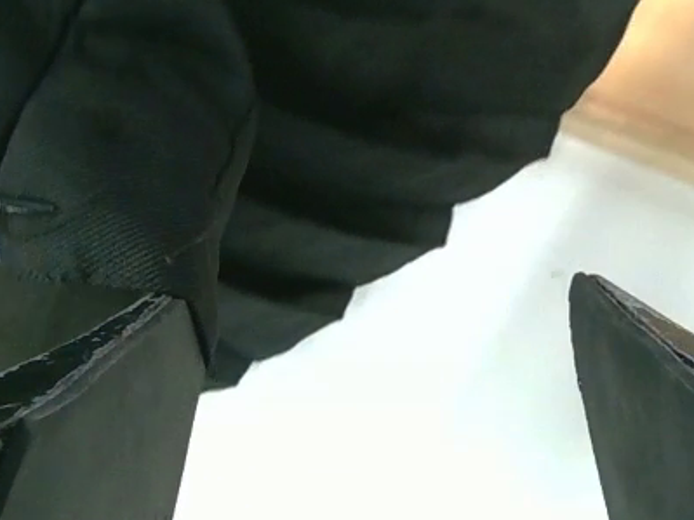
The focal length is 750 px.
Along the viewing direction, how far away is point 225,493 in centimeters? Reply in plain English. Answer: About 55.8 centimeters.
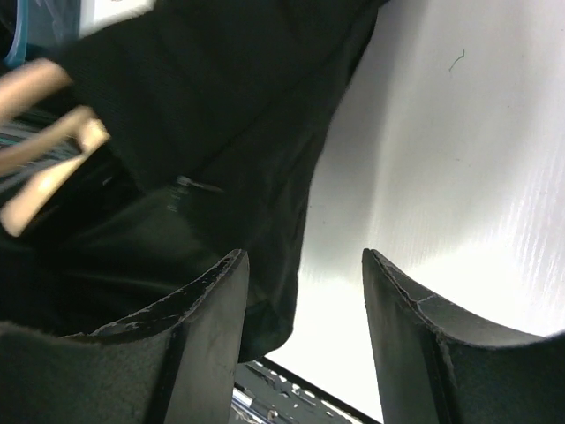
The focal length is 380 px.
Along the viewing direction, how far away is point 390,25 in centimeters? Reply in plain English. Answer: About 29.8 centimeters.
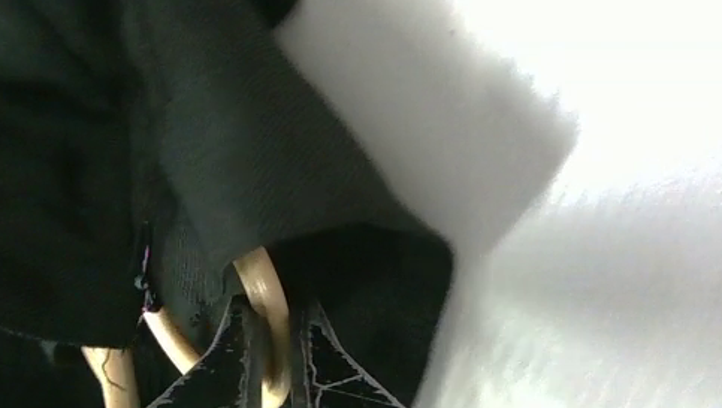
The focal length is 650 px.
Along the viewing direction, how far away is point 685,320 in centimeters? Reply in plain English. Answer: About 11.6 centimeters.
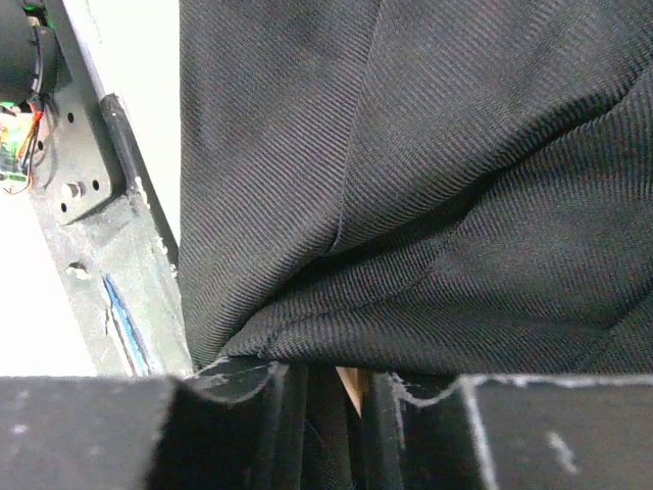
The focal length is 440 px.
Along the viewing direction, how far away is point 17,23 in centimeters? Reply in plain English. Answer: About 22.7 centimeters.
